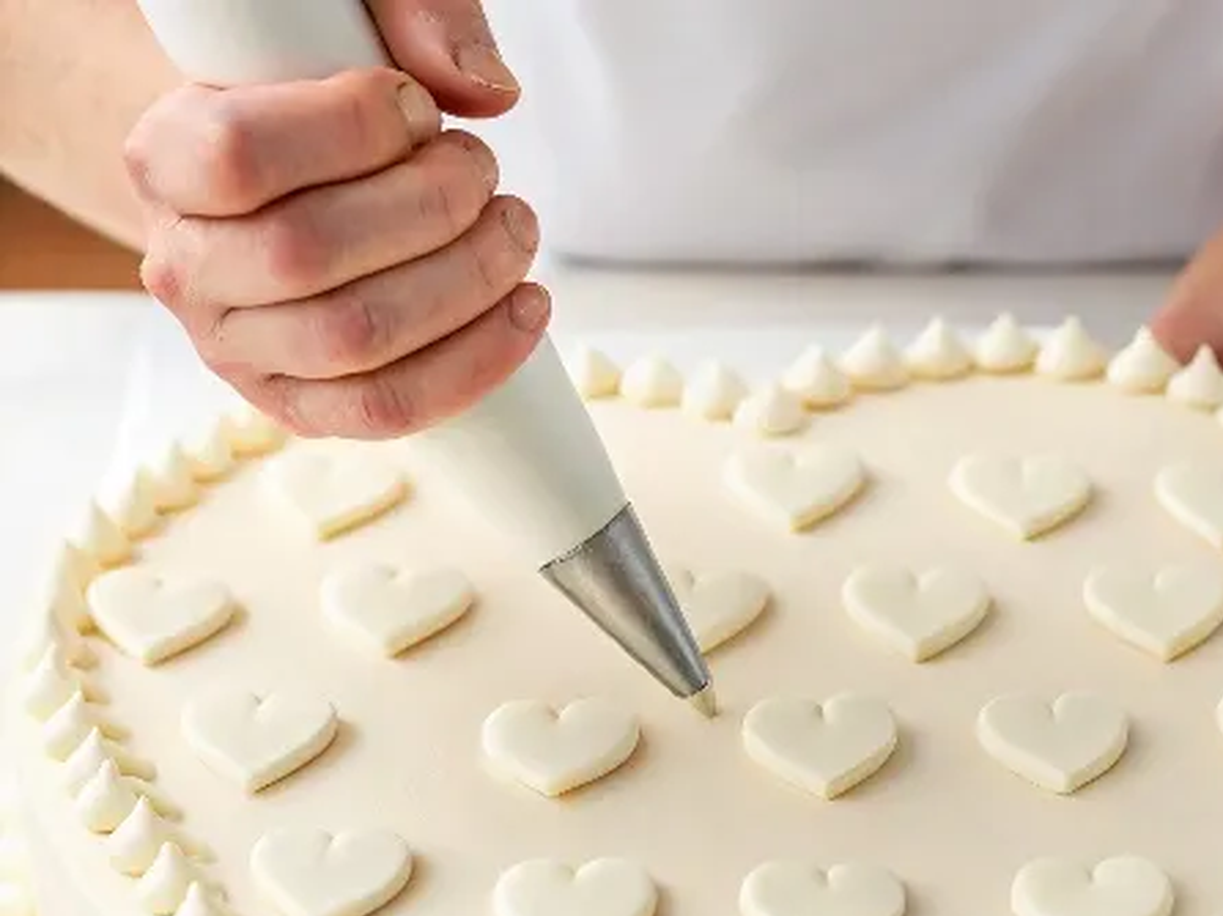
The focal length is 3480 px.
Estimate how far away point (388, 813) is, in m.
0.77
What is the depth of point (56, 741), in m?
0.80
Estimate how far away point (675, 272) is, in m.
1.06
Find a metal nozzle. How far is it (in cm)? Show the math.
Pixel: (634, 604)
Edge pixels: (588, 538), (714, 714)
Apparent span = sqrt((714 - 588)^2 + (714 - 538)^2) = 216 px
Physical span ≈ 4.8 cm
Depth = focal length * physical span / apparent span = 3480 * 4.8 / 216 = 77.3 cm
